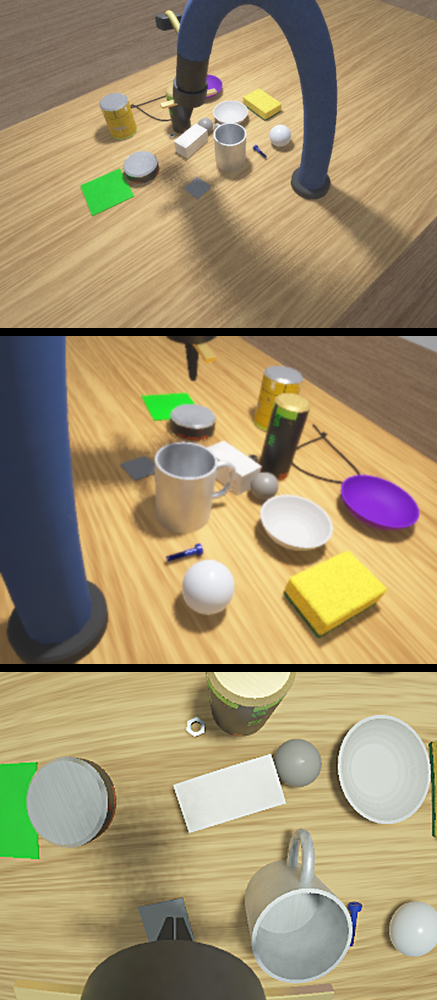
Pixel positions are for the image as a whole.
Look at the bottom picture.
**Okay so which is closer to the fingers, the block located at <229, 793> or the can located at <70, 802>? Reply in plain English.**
The block.

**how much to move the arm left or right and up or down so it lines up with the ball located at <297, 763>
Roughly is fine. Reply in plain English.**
10 cm to the right and 7 cm up.

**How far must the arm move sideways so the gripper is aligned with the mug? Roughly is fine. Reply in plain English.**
It's 12 cm to the right.

